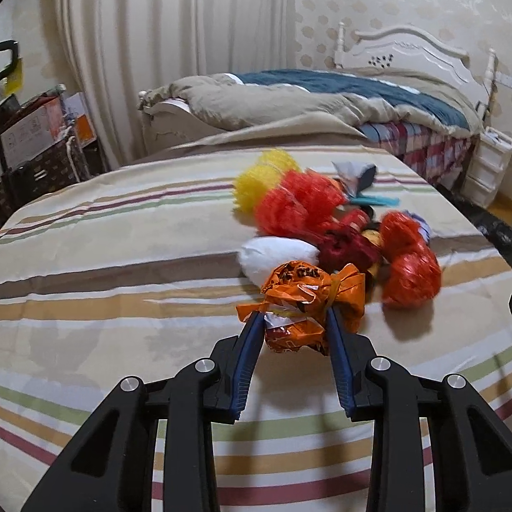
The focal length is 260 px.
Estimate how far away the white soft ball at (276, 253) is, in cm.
18.6
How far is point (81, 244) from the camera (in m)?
0.218
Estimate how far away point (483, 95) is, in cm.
129.1
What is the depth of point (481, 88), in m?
1.271
